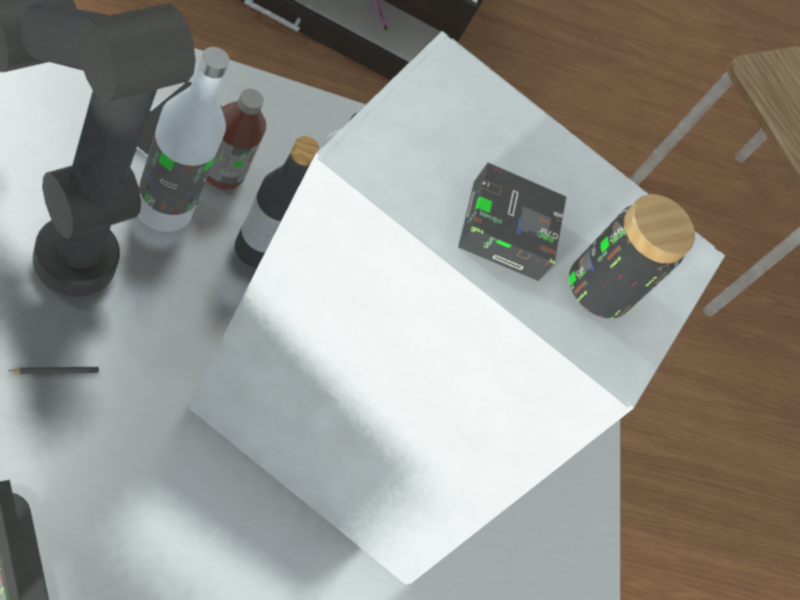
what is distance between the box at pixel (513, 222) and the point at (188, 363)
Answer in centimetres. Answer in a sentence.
Between the box at pixel (513, 222) and the point at (188, 363), the distance is 58.5 centimetres.
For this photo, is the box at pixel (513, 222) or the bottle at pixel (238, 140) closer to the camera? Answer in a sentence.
In the depth comparison of the box at pixel (513, 222) and the bottle at pixel (238, 140), the closer one is the box.
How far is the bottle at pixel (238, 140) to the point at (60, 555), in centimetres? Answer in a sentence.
The 3D distance between the bottle at pixel (238, 140) and the point at (60, 555) comes to 54.7 centimetres.
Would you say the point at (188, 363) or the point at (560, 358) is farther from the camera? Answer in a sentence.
For the point at (188, 363) versus the point at (560, 358), the deeper object is the point at (188, 363).
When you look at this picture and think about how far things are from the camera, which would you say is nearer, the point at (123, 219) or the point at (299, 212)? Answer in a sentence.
Of the point at (123, 219) and the point at (299, 212), nearest the camera position is the point at (299, 212).
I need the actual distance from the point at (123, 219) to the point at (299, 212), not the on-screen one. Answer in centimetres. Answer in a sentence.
A straight line from the point at (123, 219) to the point at (299, 212) would be 36.3 centimetres long.
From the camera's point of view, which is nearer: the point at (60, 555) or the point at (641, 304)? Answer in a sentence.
Of the point at (60, 555) and the point at (641, 304), the lower depth value goes to the point at (641, 304).
